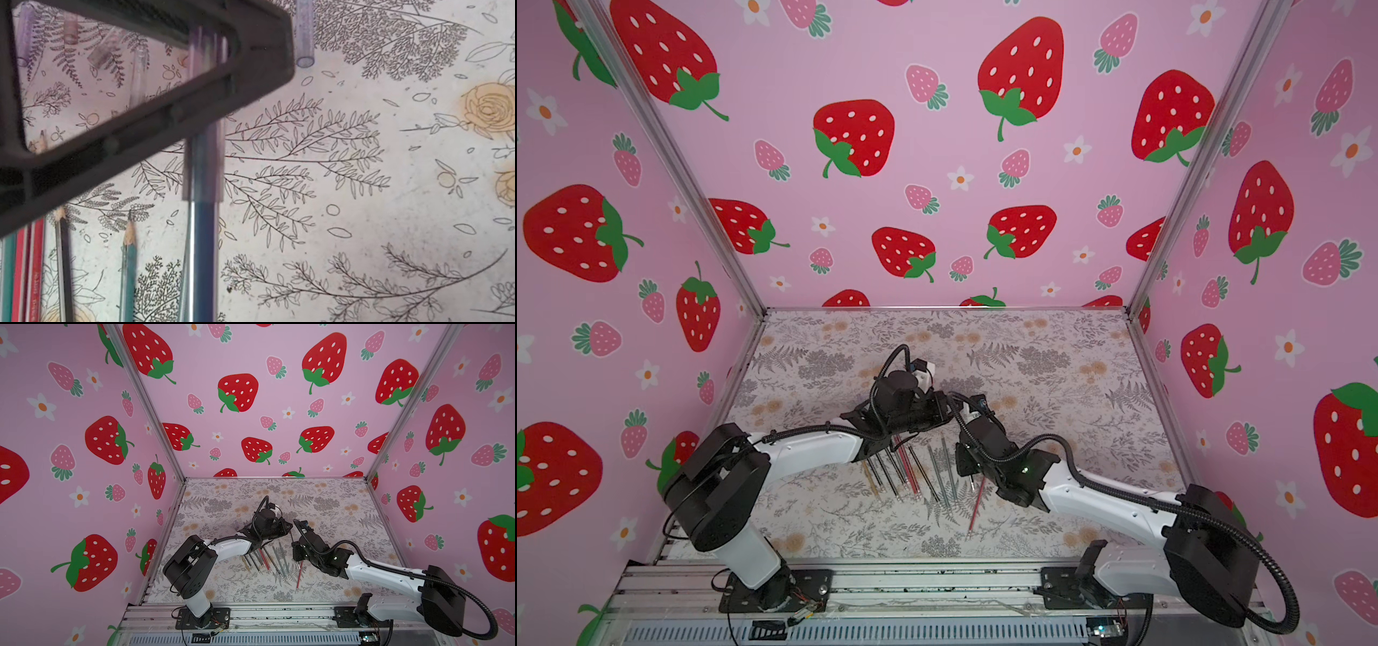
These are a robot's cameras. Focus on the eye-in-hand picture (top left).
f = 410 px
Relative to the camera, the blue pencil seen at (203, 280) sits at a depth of 88 millimetres.
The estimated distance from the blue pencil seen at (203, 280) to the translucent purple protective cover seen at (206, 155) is 27 millimetres.
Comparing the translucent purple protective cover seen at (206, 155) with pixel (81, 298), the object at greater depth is pixel (81, 298).
